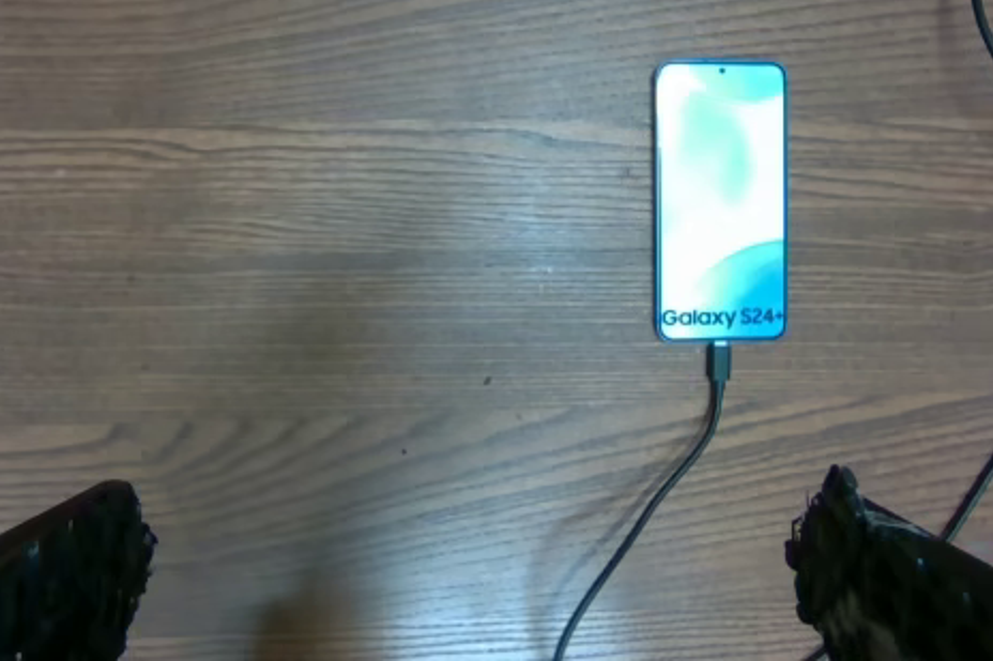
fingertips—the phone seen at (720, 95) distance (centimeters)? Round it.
Approximately 35 centimeters.
